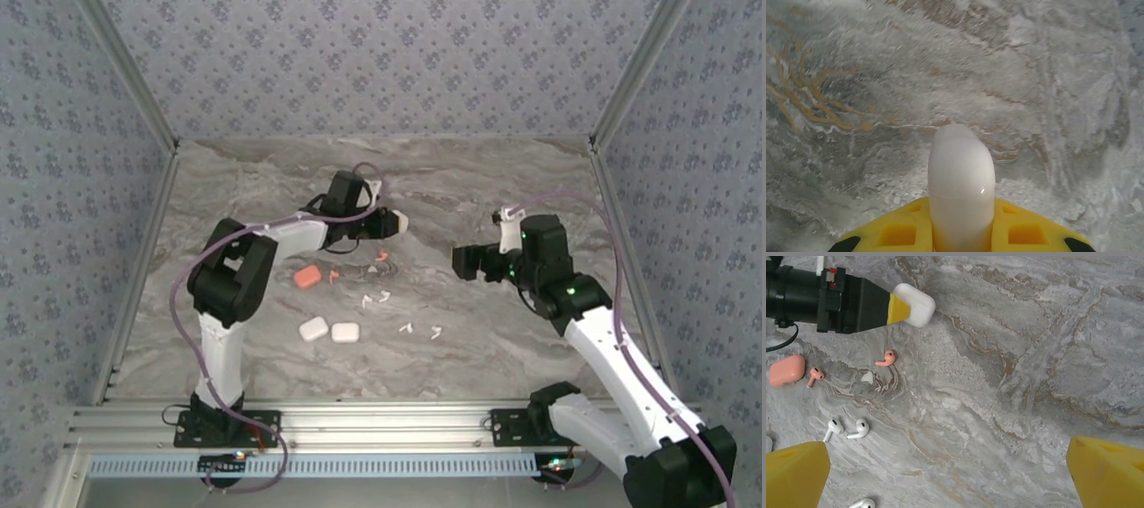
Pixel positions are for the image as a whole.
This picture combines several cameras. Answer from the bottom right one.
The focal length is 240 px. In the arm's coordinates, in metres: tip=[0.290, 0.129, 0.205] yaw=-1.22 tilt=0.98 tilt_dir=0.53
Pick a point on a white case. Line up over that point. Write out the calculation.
White case: pixel (914, 304)
Going straight down, the gripper lands at: (995, 476)
Gap right in the picture ≈ -0.068 m
Gap up in the picture ≈ 0.179 m
Picture right, in the arm's axes = (cos(yaw), sin(yaw)) = (cos(-1.22), sin(-1.22)) = (0.344, -0.939)
Picture up, in the arm's axes = (-sin(yaw), cos(yaw)) = (0.939, 0.344)
Move = gap right × picture right + gap up × picture up = -0.068 × (0.344, -0.939) + 0.179 × (0.939, 0.344) = (0.145, 0.125) m
New position = tip + move = (0.290, 0.129) + (0.145, 0.125) = (0.435, 0.254) m
Length of the move = √(0.145² + 0.125²) = 0.191 m
Lined up before the move (within 0.02 m)? 0.191 ≥ 0.02, so no
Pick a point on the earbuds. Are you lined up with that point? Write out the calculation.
Earbuds: pixel (858, 428)
Going straight down, the gripper lands at: (995, 476)
Gap right in the picture ≈ -0.166 m
Gap up in the picture ≈ 0.058 m
Picture right, in the arm's axes = (cos(yaw), sin(yaw)) = (cos(-1.22), sin(-1.22)) = (0.344, -0.939)
Picture up, in the arm's axes = (-sin(yaw), cos(yaw)) = (0.939, 0.344)
Move = gap right × picture right + gap up × picture up = -0.166 × (0.344, -0.939) + 0.058 × (0.939, 0.344) = (-0.003, 0.176) m
New position = tip + move = (0.290, 0.129) + (-0.003, 0.176) = (0.287, 0.305) m
Length of the move = √((-0.003)² + 0.176²) = 0.176 m
Lined up (within 0.02 m)? 0.176 ≥ 0.02, so no
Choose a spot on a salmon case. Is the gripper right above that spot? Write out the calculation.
Salmon case: pixel (787, 369)
Going straight down, the gripper lands at: (995, 476)
Gap right in the picture ≈ -0.305 m
Gap up in the picture ≈ 0.154 m
Picture right, in the arm's axes = (cos(yaw), sin(yaw)) = (cos(-1.22), sin(-1.22)) = (0.344, -0.939)
Picture up, in the arm's axes = (-sin(yaw), cos(yaw)) = (0.939, 0.344)
Move = gap right × picture right + gap up × picture up = -0.305 × (0.344, -0.939) + 0.154 × (0.939, 0.344) = (0.040, 0.339) m
New position = tip + move = (0.290, 0.129) + (0.040, 0.339) = (0.330, 0.468) m
Length of the move = √(0.040² + 0.339²) = 0.341 m
Lined up (within 0.02 m)? 0.341 ≥ 0.02, so no
